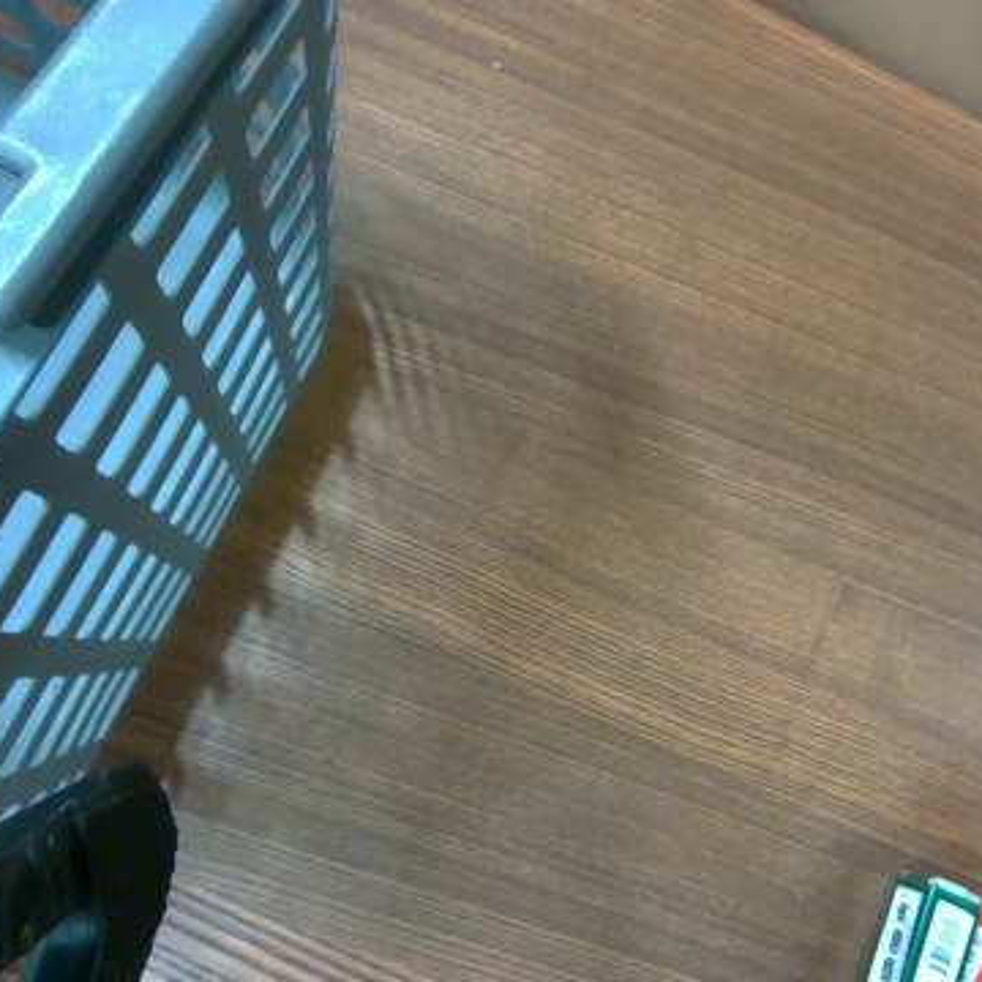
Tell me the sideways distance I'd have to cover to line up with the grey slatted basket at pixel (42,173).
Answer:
Left: 7.0 centimetres
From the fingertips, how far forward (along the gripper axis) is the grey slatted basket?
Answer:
4.3 centimetres
